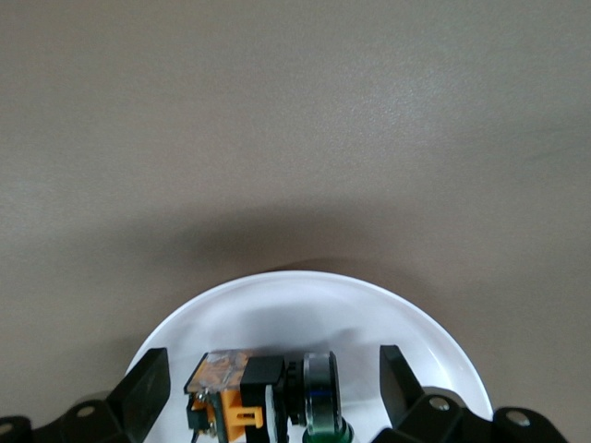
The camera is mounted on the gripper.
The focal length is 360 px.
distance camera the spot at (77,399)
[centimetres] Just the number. 19.4
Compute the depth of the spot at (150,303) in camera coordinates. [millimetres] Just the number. 185
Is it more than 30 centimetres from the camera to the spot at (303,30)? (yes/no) no
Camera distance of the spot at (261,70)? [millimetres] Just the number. 167
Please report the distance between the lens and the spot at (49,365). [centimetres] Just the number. 19.2
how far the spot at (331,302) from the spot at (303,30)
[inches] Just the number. 5.0
